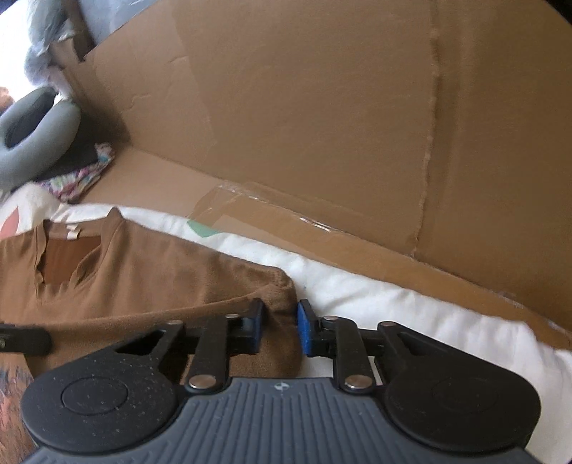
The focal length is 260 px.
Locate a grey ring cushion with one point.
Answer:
[32, 143]

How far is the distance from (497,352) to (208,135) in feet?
1.018

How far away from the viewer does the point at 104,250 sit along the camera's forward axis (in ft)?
0.725

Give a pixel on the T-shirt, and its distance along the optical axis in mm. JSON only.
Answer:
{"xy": [161, 271], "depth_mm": 198}

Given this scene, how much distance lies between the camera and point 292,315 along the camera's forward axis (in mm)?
142

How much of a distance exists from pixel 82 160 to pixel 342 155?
0.479 m

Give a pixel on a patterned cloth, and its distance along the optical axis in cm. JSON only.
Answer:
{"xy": [79, 178], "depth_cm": 37.2}

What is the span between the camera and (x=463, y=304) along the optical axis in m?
0.151

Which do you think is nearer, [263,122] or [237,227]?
[263,122]

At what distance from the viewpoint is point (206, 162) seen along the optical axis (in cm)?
30.3

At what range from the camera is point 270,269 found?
0.575 ft

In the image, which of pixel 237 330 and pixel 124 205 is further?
pixel 124 205

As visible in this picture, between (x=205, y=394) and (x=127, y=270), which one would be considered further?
(x=127, y=270)

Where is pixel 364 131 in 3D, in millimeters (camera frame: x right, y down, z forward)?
(47, -63, 141)

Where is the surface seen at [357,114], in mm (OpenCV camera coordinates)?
(42, -71, 136)

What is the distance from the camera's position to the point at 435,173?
0.406ft

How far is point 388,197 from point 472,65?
0.107 metres

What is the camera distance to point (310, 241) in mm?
221

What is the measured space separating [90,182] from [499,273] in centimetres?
57.7

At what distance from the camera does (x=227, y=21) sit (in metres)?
0.138
